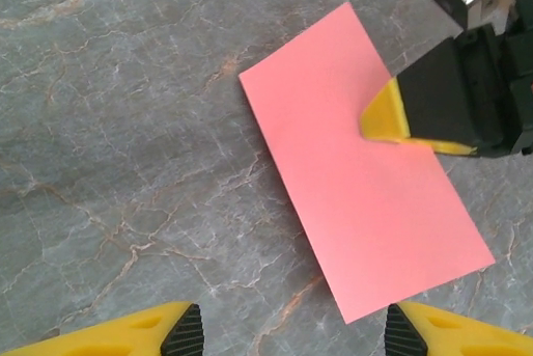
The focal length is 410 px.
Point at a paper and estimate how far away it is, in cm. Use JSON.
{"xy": [391, 230], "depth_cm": 24.6}
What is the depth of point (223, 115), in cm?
29.6
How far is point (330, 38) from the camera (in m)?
0.280
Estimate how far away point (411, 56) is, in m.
0.420
